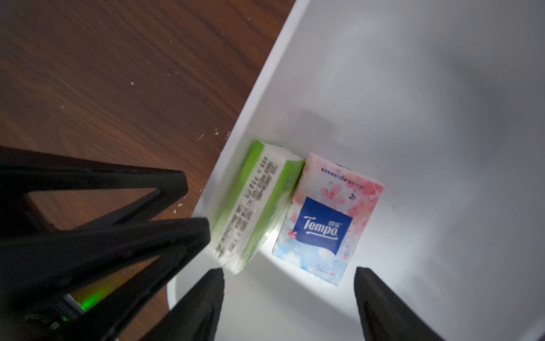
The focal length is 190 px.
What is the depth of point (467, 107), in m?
0.134
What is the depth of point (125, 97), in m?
0.176
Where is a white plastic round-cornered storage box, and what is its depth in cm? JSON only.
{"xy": [404, 88], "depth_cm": 13.9}
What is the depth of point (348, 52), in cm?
14.3
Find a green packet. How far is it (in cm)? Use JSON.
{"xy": [260, 194], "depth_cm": 11.6}
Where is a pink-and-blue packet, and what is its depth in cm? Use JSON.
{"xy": [335, 197], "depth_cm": 13.3}
